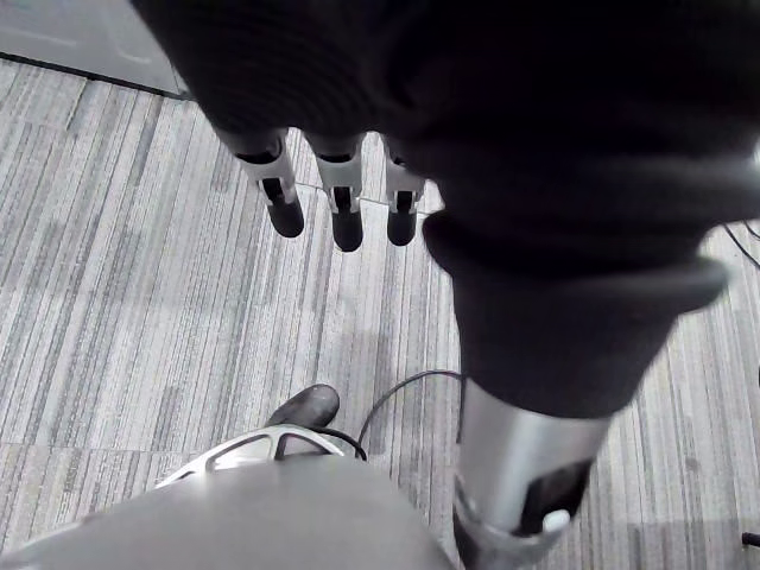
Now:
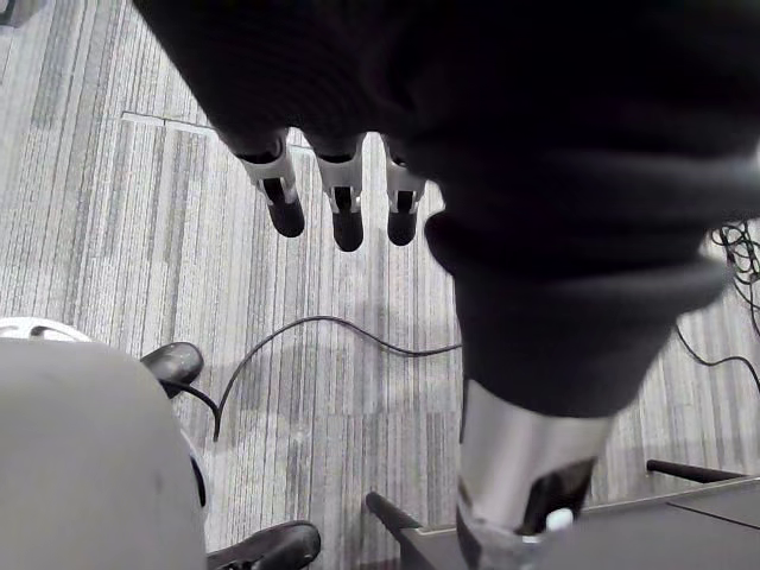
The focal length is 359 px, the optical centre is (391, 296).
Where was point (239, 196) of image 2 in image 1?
[372, 255]
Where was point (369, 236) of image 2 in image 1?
hidden
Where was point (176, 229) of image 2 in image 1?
[321, 283]
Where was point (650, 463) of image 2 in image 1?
[745, 536]
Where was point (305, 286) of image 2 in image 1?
[425, 339]
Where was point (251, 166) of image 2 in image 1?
on the gripper
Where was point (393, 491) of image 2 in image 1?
hidden
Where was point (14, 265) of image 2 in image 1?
[191, 308]
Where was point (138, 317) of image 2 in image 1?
[288, 360]
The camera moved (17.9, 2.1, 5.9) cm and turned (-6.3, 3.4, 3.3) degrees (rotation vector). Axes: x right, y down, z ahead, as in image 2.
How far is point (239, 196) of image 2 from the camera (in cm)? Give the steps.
In image 1: (372, 255)
Lens distortion: small
Without the rotation = (372, 255) rotated by (6.3, -3.4, -3.3) degrees = (346, 216)
Shift in x = 346 - 239 = 107 px
Pixels from centre = 346 - 391 = -45 px
Depth = (focal length * move right - pixels from centre * move ahead) / shift = (359 * 17.9 - (-45) * 5.9) / 107 = (6426.1 - (-265.5)) / 107 = 6691.6 / 107 = 62.5 cm
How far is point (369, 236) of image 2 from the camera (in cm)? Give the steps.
In image 1: hidden, so can't triangulate
Estimated depth: about 68.7 cm
